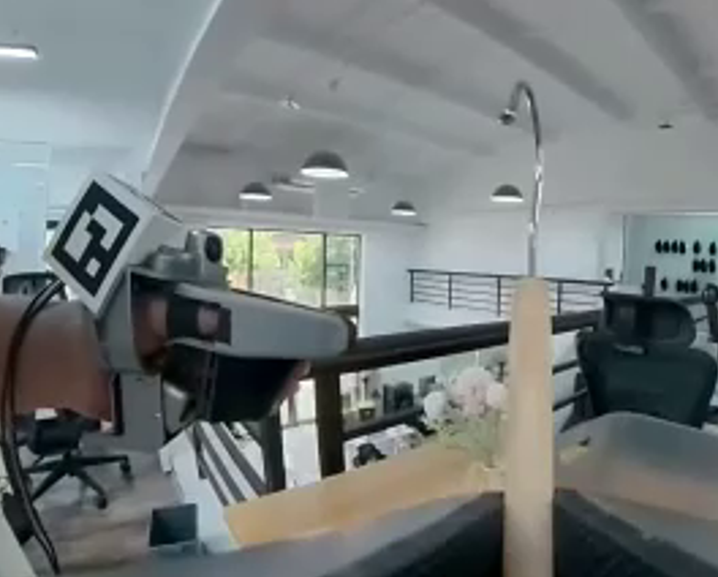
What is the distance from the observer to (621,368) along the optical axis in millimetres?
1100

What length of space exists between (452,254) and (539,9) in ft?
16.910

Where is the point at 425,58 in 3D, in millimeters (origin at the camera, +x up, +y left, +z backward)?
(2679, -612, -4487)

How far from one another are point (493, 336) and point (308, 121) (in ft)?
18.711

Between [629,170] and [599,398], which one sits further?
[629,170]

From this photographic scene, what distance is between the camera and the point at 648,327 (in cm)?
99.8

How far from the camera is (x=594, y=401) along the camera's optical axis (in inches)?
48.80

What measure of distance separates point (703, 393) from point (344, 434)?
3.372 feet

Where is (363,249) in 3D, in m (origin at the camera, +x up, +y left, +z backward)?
(0.752, -0.062, -8.128)

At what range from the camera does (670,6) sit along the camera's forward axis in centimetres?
239.3

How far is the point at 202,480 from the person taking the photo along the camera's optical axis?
6.765ft

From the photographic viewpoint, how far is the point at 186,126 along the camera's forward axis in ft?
10.230

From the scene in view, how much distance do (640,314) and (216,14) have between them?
1.908m

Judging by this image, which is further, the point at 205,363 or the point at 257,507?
the point at 257,507

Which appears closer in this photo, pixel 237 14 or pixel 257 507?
pixel 257 507

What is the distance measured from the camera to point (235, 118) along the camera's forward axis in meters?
5.882

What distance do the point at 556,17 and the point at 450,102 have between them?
207.8 cm

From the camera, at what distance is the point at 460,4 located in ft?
10.918

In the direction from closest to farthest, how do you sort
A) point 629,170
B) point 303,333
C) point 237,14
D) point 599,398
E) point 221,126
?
point 303,333, point 599,398, point 237,14, point 629,170, point 221,126

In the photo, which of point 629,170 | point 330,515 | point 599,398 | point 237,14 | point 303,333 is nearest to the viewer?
point 303,333

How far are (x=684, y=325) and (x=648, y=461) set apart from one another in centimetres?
64.2

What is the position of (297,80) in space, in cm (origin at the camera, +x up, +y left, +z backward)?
(247.5, 85.8, -496.8)

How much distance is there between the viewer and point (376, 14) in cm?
372.9
